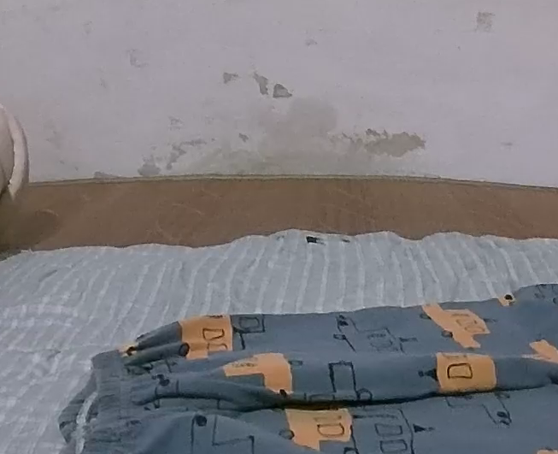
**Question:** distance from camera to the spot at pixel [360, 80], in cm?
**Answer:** 148.1 centimeters.

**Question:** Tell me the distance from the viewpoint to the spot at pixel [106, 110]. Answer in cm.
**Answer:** 154.8 centimeters.

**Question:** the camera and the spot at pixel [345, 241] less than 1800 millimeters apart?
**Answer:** Yes.

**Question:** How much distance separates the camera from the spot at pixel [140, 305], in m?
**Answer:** 0.585 meters.

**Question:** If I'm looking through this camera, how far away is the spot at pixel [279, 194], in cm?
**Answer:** 131.5 centimeters.

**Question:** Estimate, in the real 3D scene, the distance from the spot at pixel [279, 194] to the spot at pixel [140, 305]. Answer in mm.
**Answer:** 755 millimeters.

